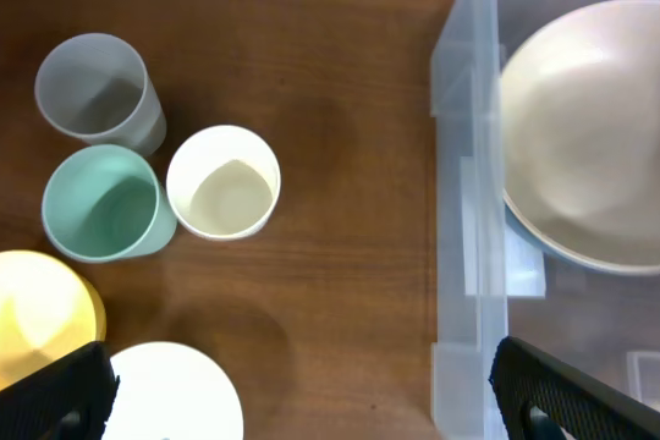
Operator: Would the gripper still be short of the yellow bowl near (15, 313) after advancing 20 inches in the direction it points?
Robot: No
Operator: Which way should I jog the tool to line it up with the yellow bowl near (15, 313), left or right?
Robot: Left
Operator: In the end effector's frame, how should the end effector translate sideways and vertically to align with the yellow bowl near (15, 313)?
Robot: Left by 9.4 inches, down by 5.4 inches
